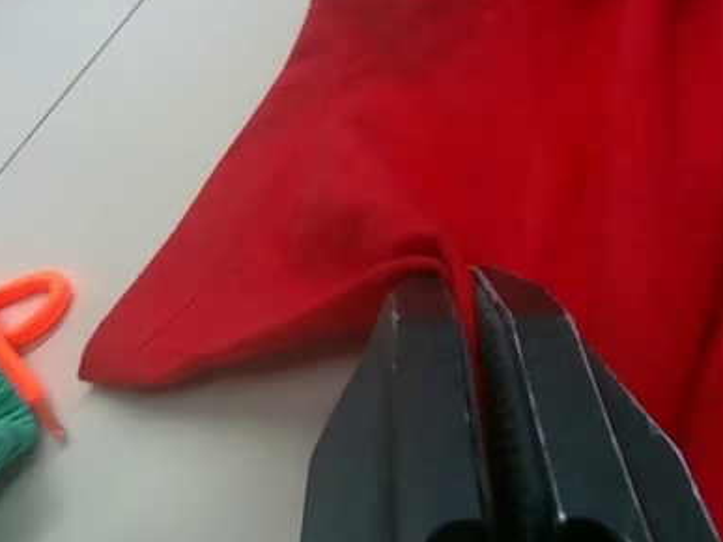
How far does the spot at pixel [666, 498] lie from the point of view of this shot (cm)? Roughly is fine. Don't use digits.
Six centimetres
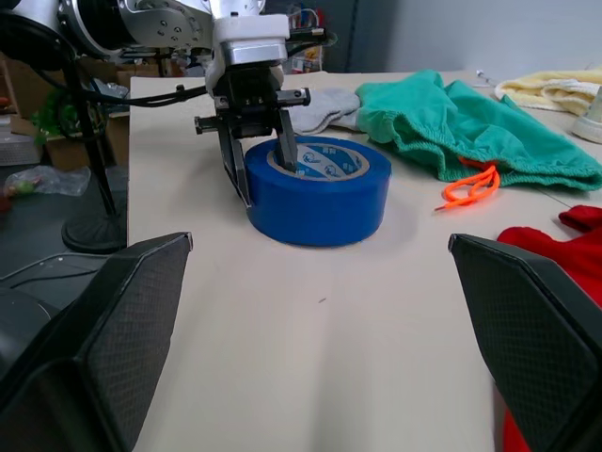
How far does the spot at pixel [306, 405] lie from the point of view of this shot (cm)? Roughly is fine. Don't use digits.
Sixteen centimetres
